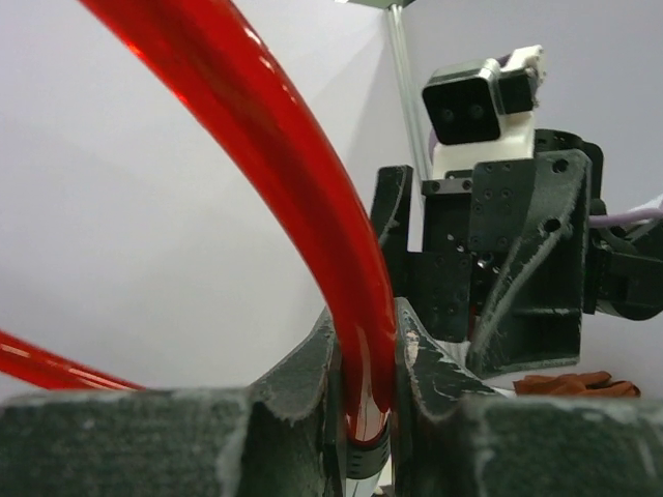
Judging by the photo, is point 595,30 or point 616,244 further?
point 595,30

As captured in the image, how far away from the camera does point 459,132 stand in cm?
26.3

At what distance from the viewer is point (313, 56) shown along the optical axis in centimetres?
97.6

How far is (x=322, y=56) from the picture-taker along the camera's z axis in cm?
99.1

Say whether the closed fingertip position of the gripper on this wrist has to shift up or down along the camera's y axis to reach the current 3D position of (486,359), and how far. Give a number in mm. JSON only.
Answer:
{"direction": "down", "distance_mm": 21}

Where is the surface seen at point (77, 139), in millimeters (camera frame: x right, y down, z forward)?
(-385, -167, 721)

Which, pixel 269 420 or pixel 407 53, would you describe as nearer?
pixel 269 420

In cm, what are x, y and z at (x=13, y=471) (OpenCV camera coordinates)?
(-2.2, 1.6, 3.3)

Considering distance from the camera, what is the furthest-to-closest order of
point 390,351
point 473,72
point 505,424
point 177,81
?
1. point 473,72
2. point 390,351
3. point 177,81
4. point 505,424

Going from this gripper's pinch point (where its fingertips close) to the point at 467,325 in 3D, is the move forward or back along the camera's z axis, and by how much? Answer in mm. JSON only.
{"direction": "forward", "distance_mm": 87}

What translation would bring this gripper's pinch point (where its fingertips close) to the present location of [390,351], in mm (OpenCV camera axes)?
(0, 4, -50)

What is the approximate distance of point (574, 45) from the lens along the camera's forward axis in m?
0.783

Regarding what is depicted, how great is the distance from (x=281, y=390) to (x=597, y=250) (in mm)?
277

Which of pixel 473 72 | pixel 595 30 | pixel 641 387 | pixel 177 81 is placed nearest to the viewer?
pixel 177 81

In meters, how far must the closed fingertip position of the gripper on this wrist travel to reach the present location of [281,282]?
0.758

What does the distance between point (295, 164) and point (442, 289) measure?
190 millimetres

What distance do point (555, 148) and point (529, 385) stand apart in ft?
2.448

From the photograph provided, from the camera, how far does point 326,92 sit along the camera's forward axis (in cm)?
98.8

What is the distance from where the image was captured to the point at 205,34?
0.210 feet

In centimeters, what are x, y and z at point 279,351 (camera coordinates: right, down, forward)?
(-9.9, 20.0, 88.3)

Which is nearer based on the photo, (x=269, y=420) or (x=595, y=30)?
(x=269, y=420)

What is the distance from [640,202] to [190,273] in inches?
31.63

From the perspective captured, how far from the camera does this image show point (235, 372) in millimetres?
830

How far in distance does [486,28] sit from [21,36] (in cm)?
82.6

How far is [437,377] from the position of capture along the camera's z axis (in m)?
0.080

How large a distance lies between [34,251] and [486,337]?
70.8 centimetres

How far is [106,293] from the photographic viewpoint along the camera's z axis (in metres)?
0.727
